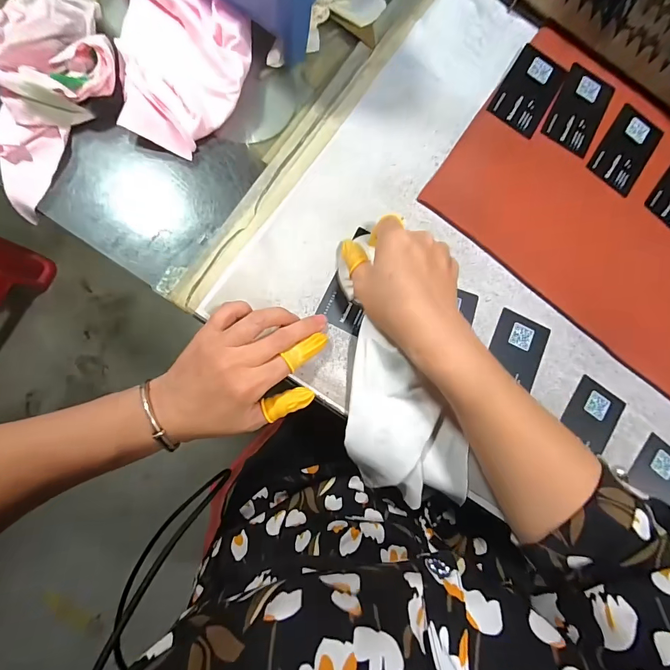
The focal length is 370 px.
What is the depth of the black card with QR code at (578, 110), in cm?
35.5
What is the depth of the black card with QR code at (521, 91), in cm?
35.1
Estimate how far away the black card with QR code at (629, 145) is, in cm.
36.0
